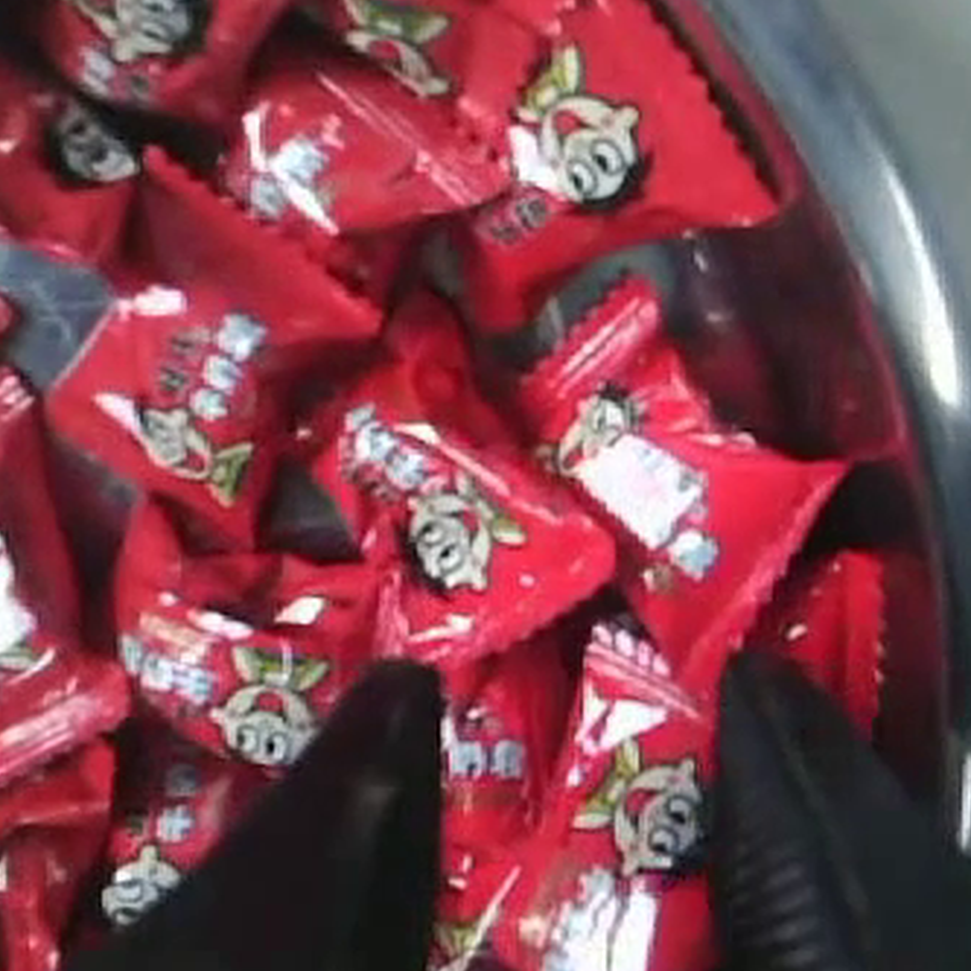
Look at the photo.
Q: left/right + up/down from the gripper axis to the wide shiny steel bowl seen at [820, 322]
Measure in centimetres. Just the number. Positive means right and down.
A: 2.4, -2.7
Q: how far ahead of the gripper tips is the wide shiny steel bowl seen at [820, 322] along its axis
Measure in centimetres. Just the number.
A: 3.3
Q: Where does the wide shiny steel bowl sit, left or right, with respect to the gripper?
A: right
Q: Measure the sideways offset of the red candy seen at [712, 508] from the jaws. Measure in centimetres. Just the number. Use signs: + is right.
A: 1.4
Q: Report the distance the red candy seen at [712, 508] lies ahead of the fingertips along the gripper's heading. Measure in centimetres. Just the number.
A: 3.2
